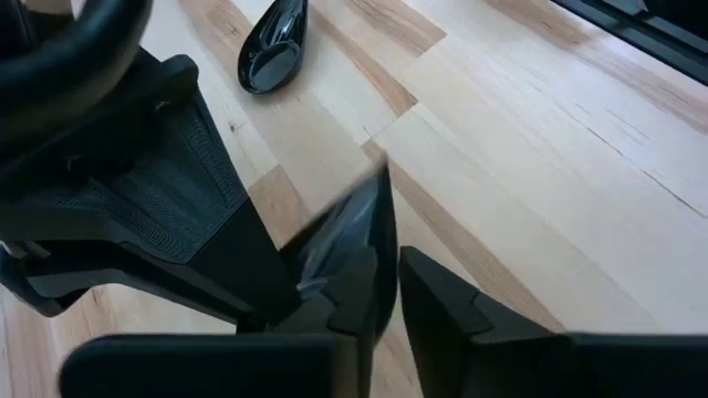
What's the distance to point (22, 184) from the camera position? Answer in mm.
Point (22, 184) is at a depth of 75 mm.
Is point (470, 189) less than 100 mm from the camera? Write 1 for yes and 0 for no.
0
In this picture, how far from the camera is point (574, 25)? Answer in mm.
The distance from the camera to point (574, 25) is 198 mm.
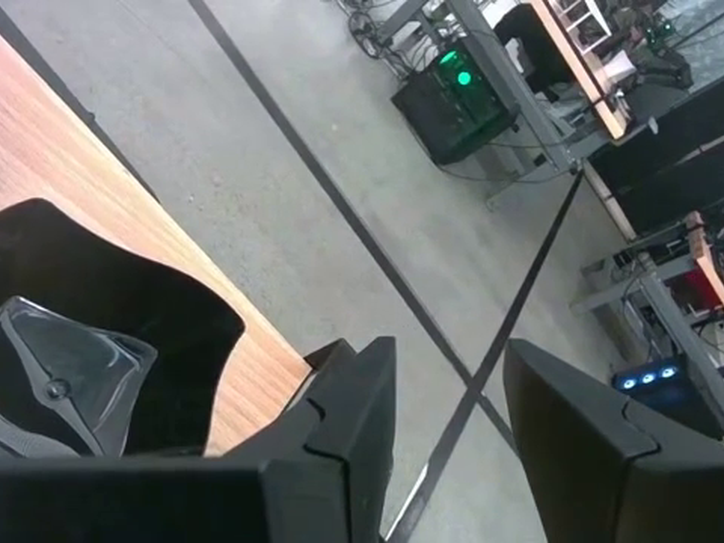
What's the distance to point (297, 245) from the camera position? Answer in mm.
Point (297, 245) is at a depth of 1795 mm.
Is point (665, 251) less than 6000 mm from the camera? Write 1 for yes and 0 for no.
1
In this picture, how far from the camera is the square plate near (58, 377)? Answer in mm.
The distance from the camera to the square plate near (58, 377) is 165 mm.
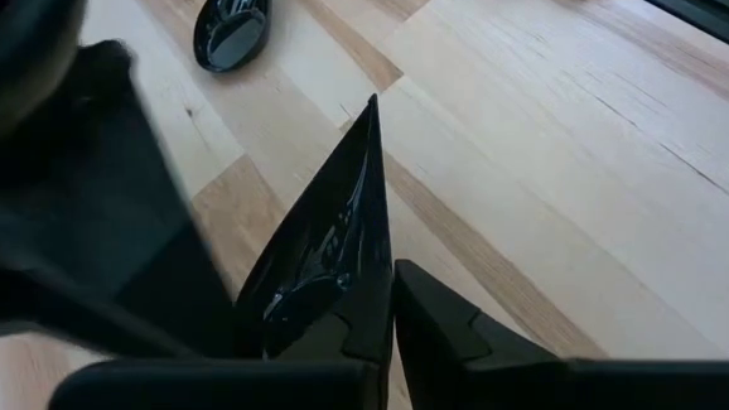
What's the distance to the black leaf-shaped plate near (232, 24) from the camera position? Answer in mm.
The black leaf-shaped plate near (232, 24) is at a depth of 237 mm.
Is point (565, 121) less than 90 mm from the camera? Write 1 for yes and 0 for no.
0
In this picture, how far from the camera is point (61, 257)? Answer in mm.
The distance from the camera to point (61, 257) is 84 mm.
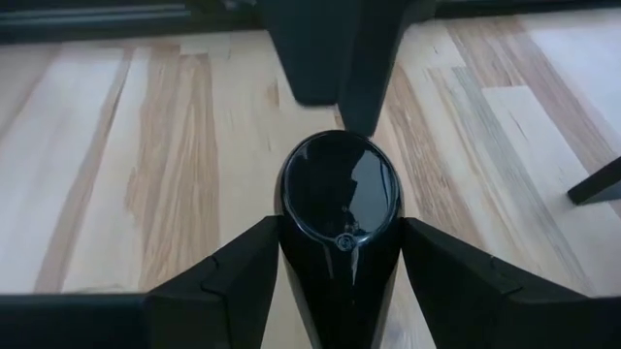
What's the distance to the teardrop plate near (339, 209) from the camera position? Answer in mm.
The teardrop plate near (339, 209) is at a depth of 100 mm.
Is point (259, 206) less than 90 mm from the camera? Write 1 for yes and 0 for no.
0
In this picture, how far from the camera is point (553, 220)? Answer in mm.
The distance from the camera to point (553, 220) is 205 mm.
